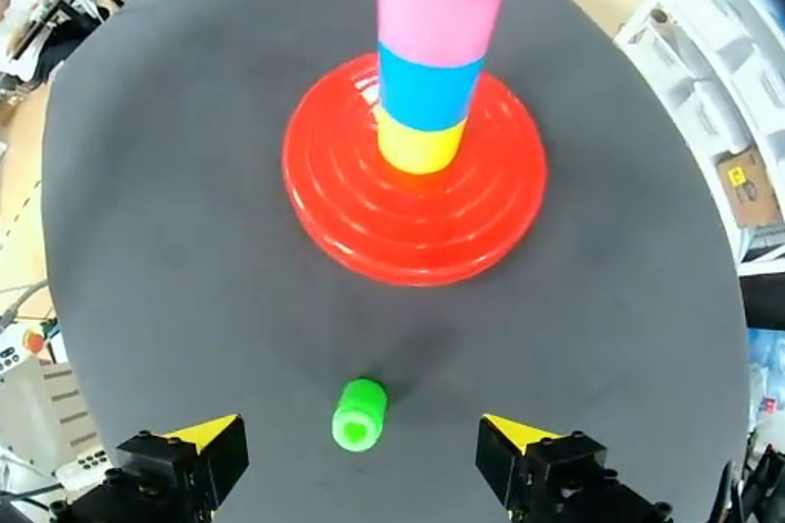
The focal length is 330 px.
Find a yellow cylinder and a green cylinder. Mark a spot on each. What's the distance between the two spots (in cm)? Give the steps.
Yellow cylinder: pixel (413, 150), depth ≈ 15.0 cm
Green cylinder: pixel (355, 425), depth ≈ 14.6 cm
Difference across the image ≈ 13.9 cm
Depth difference = 15.0 - 14.6 = 0.4 cm
Distance = √(difference across the image² + depth difference²) = √(13.9² + 0.4²) = 13.9 cm
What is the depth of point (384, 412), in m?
0.185
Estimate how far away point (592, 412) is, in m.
0.187
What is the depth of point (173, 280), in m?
0.208
